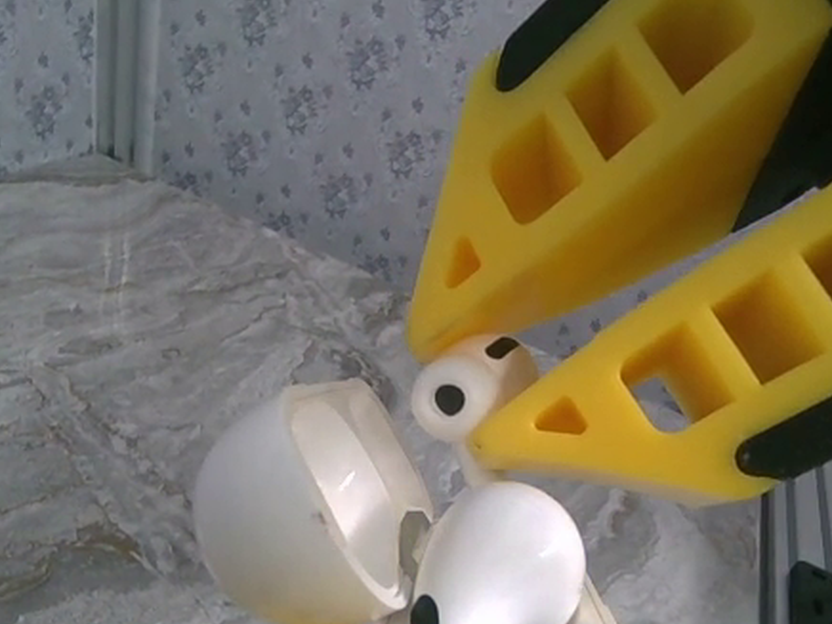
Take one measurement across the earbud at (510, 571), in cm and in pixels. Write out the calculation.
Real size ≈ 1.5 cm
Opposite edges: (423, 557), (583, 584)
Size in the image = sqrt((583 - 423)^2 + (584 - 557)^2) = 162 px
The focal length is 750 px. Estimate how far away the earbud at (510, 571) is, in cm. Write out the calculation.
Distance from the camera = focal length * real size / size in the image = 750 * 1.5 / 162 = 6.9 cm
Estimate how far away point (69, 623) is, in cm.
34.2
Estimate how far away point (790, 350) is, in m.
0.08
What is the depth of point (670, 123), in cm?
8.6
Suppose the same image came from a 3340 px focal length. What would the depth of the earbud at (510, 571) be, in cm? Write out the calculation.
Distance from the camera = focal length * real size / size in the image = 3340 * 1.5 / 162 = 30.9 cm
